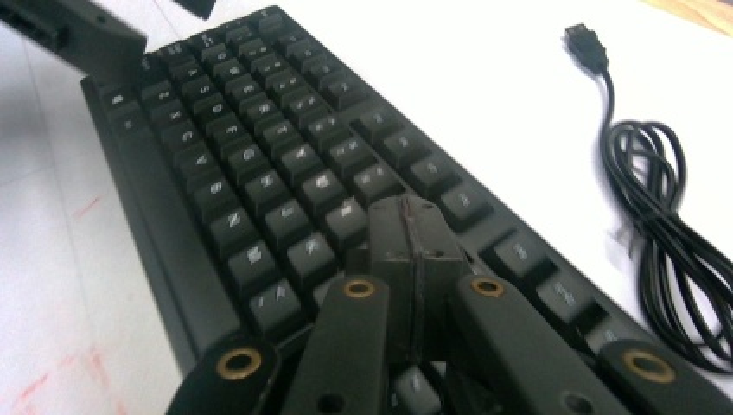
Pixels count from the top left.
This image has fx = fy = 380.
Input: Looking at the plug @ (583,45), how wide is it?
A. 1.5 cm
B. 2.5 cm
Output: A
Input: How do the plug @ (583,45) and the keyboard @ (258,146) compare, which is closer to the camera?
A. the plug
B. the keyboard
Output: B
